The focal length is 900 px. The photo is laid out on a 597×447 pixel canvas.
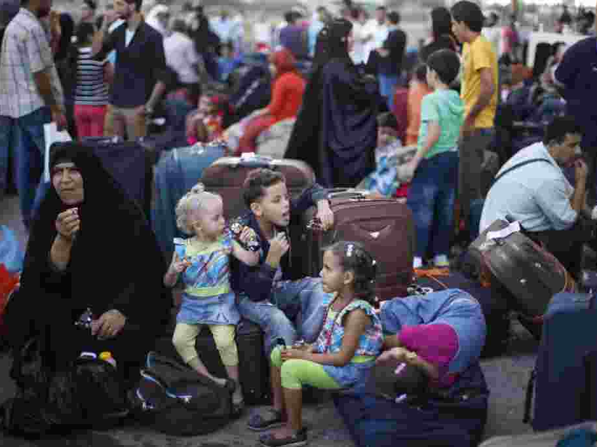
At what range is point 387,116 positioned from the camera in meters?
7.50

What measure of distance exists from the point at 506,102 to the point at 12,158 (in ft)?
15.1

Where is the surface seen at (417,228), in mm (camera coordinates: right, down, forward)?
(795, 31, 6000)

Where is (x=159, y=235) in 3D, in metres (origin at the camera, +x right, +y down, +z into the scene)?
(-0.89, 0.08, 5.78)

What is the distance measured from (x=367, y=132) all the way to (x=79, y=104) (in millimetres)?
2703

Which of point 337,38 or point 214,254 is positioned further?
point 337,38

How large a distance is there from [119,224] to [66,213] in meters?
0.36

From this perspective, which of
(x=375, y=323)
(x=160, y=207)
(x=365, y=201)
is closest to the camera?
(x=375, y=323)

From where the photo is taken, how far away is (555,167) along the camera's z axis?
510 centimetres

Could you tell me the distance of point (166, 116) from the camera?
34.1ft

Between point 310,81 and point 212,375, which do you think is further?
point 310,81

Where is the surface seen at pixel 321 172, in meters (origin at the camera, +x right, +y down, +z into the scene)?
(0.17, -0.39, 6.83)

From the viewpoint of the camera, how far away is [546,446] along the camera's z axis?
2.95 meters

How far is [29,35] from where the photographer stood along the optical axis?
6.34 m

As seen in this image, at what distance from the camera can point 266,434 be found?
3.94 meters

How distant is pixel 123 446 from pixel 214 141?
2561 millimetres

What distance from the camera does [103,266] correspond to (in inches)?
174

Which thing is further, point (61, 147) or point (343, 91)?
point (343, 91)

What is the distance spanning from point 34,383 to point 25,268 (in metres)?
0.59

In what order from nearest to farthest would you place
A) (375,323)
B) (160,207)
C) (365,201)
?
1. (375,323)
2. (365,201)
3. (160,207)

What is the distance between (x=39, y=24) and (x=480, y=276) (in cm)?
366

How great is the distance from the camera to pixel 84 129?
8.05 m

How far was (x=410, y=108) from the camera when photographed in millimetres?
7744
